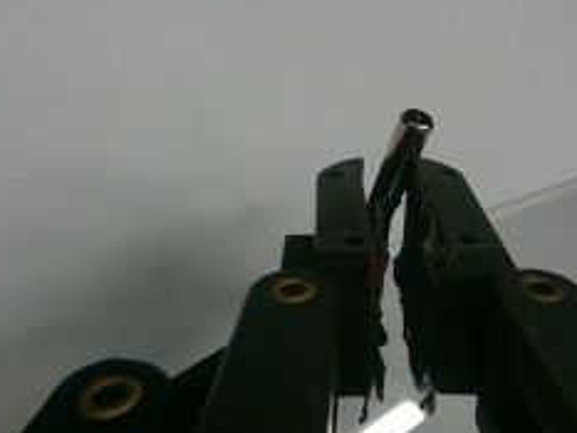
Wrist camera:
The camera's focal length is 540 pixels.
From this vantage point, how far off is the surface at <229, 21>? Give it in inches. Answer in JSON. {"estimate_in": 7.7}
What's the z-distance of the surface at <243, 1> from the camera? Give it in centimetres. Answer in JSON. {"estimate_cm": 20.5}
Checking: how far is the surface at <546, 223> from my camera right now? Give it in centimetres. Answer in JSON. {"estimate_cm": 19.5}
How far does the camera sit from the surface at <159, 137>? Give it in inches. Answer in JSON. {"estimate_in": 6.2}
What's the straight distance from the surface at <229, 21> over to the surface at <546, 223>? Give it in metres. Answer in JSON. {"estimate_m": 0.140}
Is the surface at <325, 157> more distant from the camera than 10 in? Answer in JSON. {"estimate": false}
